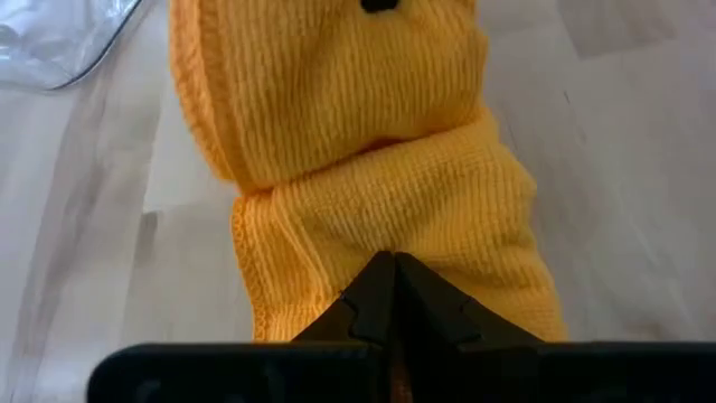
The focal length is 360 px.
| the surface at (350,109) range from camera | 9.5cm |
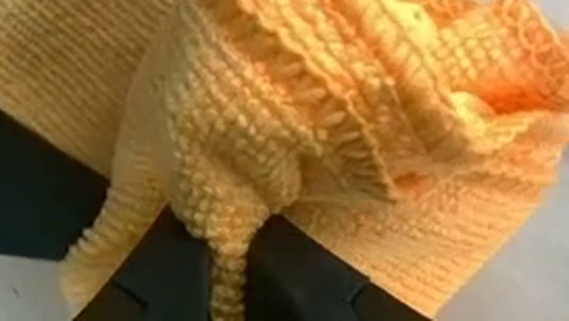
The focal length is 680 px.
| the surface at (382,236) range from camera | 11.1cm |
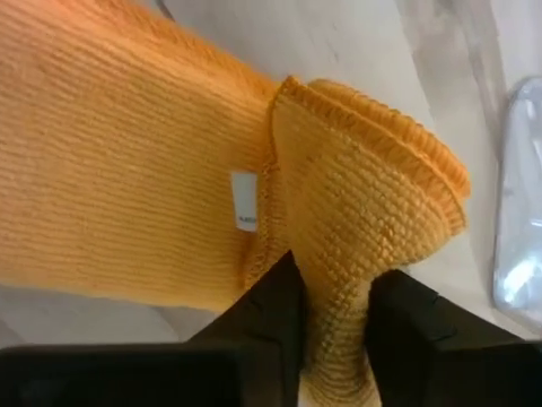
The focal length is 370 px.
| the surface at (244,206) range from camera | 12.1cm |
